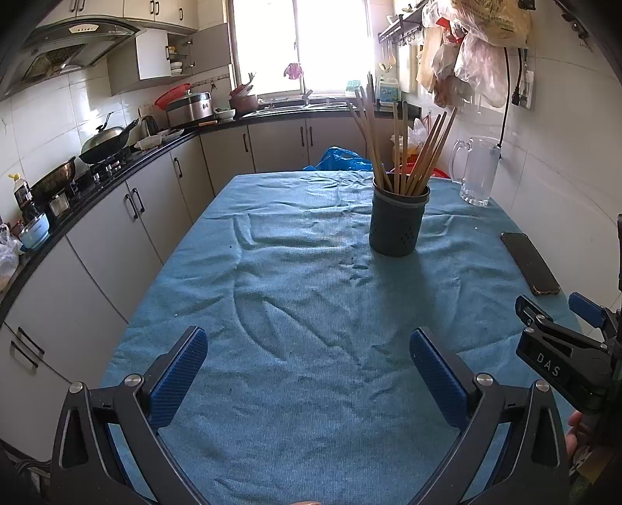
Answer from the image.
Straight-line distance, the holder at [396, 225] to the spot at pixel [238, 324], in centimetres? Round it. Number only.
24
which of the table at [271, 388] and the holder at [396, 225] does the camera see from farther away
holder
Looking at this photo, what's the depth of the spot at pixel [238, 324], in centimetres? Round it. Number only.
26
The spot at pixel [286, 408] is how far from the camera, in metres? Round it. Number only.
0.19
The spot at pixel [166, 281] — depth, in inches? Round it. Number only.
13
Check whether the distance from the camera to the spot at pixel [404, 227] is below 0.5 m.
Yes
